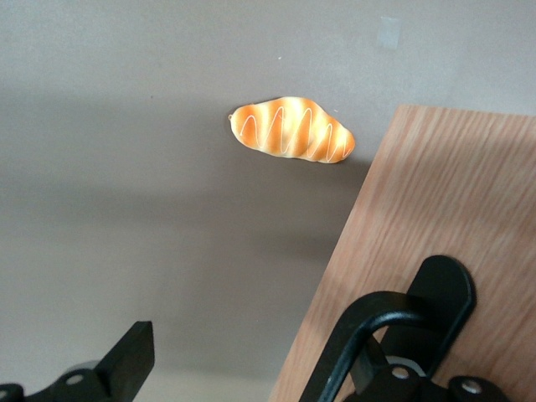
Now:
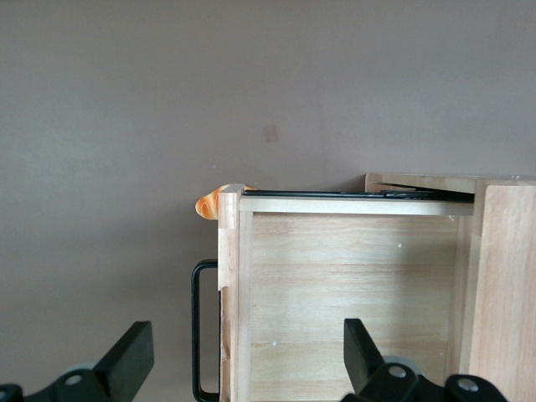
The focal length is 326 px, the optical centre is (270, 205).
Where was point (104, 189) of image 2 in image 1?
[59, 29]
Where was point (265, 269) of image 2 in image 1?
hidden
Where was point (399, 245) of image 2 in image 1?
out of view
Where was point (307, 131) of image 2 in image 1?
[444, 51]
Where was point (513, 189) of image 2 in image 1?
out of view
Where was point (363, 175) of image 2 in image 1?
hidden
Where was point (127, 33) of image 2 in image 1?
out of view
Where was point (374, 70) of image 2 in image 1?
out of view
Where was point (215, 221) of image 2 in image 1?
[251, 153]
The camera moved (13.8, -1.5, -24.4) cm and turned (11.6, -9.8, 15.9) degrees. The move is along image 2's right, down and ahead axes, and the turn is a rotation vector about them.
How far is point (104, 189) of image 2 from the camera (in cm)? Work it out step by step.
Match in image 1: (59, 29)
Lens distortion: small
With the camera's turn undone = (59, 29) rotated by (-11.6, 9.8, -15.9) degrees = (116, 164)
Parallax in y = 164 - 189 = -25 px
Pixels from centre = 164 - 205 = -41 px
Depth = (focal length · move down - pixels from centre · move ahead) / parallax = (326 · (-1.5) - (-41) · (-24.4)) / (-25) = (-489 - 1000.4) / (-25) = -1489.4 / (-25) = 59.6 cm
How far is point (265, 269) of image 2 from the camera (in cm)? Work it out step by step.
Match in image 1: hidden, so can't triangulate
Depth by eye ≈ 40.0 cm
